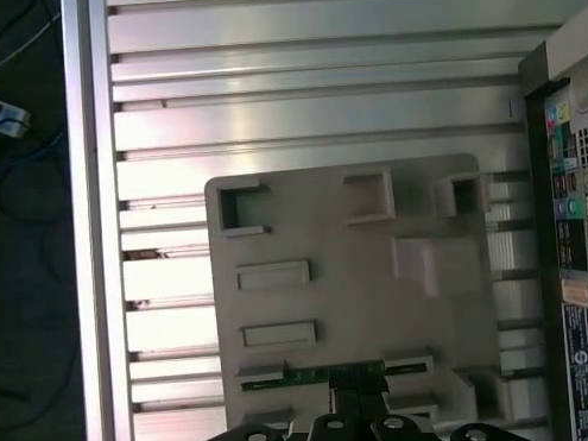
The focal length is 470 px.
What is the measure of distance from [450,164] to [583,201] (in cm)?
9.8

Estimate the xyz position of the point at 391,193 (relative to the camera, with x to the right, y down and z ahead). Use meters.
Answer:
(0.069, -0.019, 0.327)

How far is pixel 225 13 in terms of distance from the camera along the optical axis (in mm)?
381

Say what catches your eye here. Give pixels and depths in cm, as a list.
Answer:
- grey tray (340, 241): 36.4 cm

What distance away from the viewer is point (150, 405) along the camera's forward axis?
0.38 m

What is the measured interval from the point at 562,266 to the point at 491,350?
0.276 ft

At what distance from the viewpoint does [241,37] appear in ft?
1.25

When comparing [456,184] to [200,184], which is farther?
[200,184]

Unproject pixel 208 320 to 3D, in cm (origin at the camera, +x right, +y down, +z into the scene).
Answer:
(-6.7, 7.8, 37.7)

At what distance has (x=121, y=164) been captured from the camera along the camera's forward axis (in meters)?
0.38

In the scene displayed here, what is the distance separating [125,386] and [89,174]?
0.17 metres

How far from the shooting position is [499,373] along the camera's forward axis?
0.35 metres

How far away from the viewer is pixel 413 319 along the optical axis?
36.1cm

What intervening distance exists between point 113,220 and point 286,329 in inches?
6.36

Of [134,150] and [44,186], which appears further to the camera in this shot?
[44,186]

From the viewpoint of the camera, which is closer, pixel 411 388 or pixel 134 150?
pixel 411 388

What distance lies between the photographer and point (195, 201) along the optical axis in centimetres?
38.0

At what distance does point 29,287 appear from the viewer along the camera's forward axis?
3.952ft
